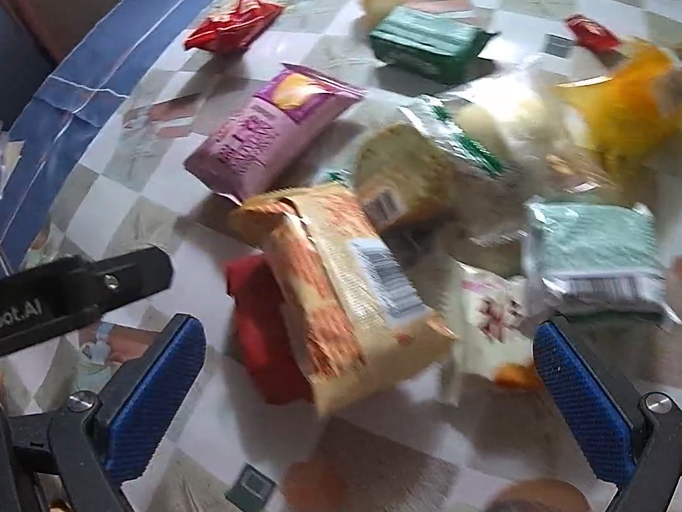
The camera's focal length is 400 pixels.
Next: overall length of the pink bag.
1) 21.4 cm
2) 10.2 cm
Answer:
2) 10.2 cm
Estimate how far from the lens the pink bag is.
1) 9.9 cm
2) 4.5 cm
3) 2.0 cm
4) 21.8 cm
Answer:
4) 21.8 cm
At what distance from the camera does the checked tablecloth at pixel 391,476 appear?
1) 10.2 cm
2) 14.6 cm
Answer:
2) 14.6 cm
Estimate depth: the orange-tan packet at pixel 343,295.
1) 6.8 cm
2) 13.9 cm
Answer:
2) 13.9 cm
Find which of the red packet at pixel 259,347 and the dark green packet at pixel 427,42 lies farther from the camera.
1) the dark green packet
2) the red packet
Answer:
1) the dark green packet
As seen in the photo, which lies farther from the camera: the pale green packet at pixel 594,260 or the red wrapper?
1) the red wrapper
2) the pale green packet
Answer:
1) the red wrapper
